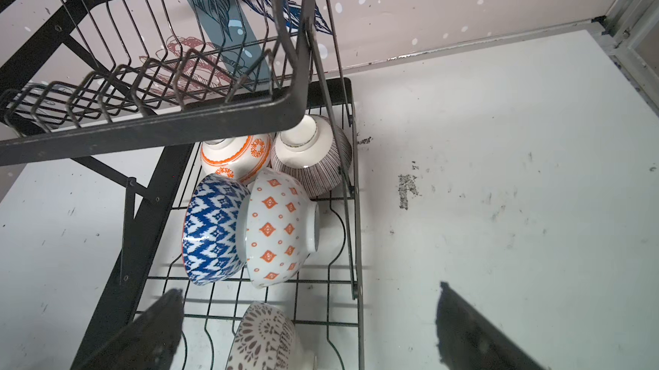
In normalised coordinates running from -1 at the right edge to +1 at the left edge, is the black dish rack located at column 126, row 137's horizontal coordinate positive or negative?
positive

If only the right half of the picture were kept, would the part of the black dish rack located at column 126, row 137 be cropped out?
yes

